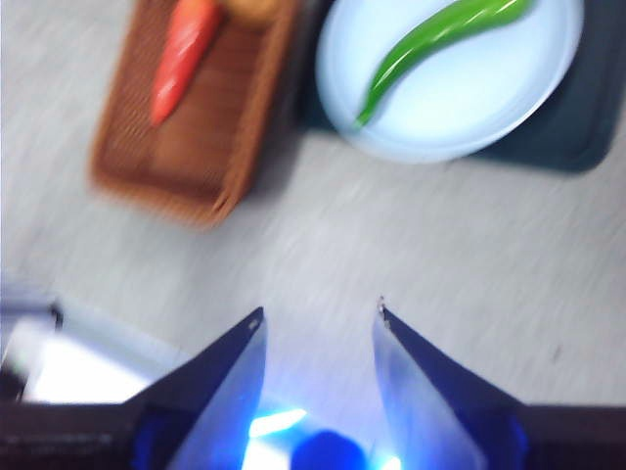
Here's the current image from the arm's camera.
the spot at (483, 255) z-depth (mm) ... 345
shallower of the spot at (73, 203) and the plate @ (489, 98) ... plate @ (489, 98)
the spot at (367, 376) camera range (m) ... 0.37
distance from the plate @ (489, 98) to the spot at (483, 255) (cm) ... 13
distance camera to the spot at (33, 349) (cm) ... 55
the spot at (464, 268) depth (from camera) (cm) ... 35
